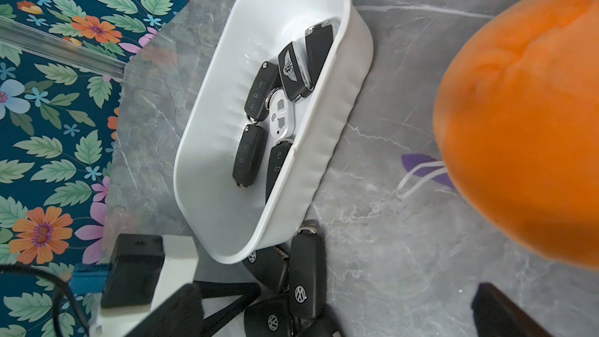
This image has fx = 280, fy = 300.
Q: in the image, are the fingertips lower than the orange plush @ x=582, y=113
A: yes
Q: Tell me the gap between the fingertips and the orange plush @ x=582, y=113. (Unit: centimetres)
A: ~10.2 cm
